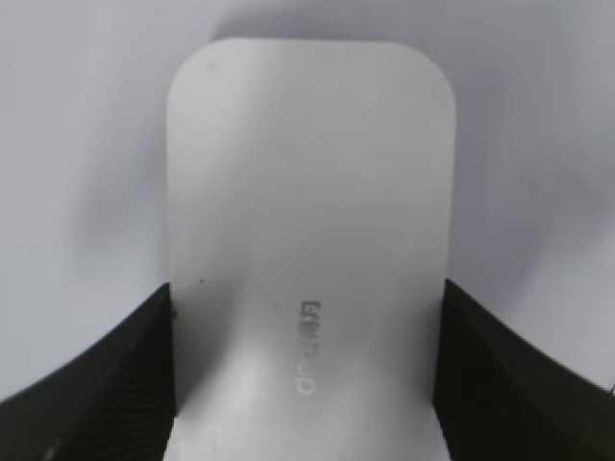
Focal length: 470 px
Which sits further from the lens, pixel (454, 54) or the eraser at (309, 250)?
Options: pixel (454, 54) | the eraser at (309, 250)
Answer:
pixel (454, 54)
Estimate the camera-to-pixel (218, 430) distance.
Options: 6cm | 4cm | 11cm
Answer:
11cm
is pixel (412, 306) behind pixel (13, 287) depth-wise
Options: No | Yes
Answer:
No
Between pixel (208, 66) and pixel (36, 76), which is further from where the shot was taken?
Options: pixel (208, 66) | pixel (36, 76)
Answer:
pixel (36, 76)
